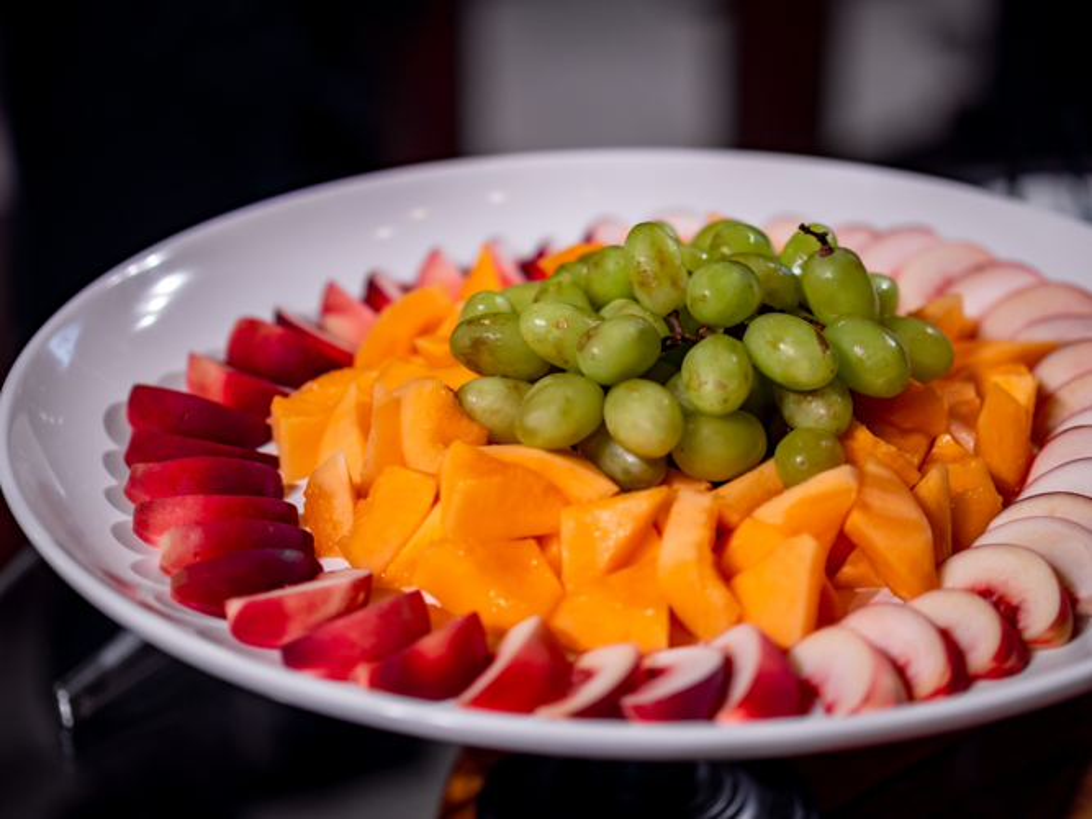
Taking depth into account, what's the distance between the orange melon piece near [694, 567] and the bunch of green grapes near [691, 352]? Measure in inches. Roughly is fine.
2 in

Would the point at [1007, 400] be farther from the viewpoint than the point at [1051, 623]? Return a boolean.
true

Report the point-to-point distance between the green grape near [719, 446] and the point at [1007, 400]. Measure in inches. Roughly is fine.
4 in

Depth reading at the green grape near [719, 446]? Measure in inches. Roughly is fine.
14 in

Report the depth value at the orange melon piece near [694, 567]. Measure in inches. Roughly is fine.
13 in

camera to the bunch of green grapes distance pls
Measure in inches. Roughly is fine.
15 in

